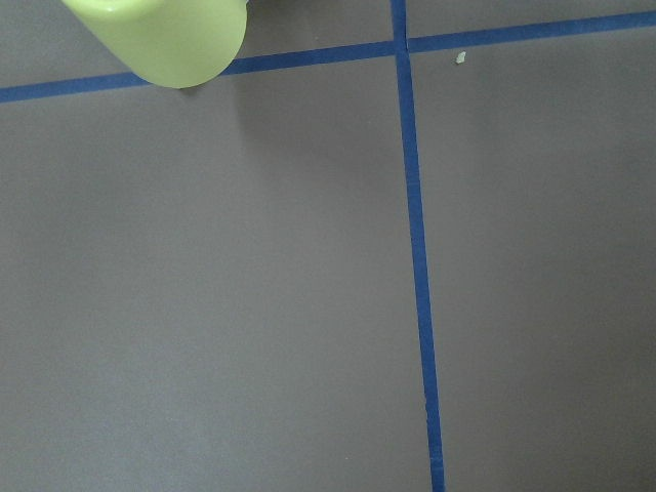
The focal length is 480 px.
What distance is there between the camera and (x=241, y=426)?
360 millimetres

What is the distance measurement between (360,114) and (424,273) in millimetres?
121

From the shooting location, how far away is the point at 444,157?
33.1cm

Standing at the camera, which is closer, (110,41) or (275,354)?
(110,41)

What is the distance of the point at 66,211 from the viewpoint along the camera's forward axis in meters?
0.344

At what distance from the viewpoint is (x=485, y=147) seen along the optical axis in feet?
1.081

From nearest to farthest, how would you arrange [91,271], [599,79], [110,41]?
[110,41] → [599,79] → [91,271]

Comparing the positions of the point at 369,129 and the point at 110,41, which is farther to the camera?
the point at 369,129

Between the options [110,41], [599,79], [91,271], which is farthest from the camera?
[91,271]

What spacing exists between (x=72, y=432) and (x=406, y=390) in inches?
10.13

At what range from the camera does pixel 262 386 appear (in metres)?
0.356

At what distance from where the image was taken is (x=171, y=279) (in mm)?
348

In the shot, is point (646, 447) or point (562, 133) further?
point (646, 447)

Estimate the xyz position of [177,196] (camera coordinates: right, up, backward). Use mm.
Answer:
(-108, 38, -340)

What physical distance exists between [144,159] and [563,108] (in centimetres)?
29.3

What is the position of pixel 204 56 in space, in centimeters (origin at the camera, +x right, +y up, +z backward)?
(-6.1, 9.4, -23.3)

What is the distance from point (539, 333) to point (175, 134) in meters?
0.296

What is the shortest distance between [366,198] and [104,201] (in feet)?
0.617

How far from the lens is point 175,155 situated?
337 mm

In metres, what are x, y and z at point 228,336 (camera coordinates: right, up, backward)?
(-0.074, -0.065, -0.352)

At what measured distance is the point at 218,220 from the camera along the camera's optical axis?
34.2cm

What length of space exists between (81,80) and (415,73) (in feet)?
0.761

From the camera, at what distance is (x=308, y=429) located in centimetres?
35.9
